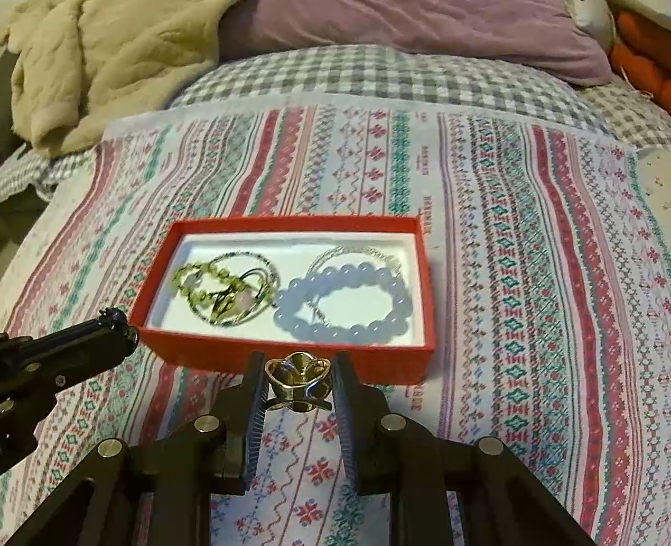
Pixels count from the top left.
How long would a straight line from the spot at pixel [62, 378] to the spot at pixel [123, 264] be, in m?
0.239 m
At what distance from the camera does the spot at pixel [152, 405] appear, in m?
0.213 m
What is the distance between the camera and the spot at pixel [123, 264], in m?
0.295 m
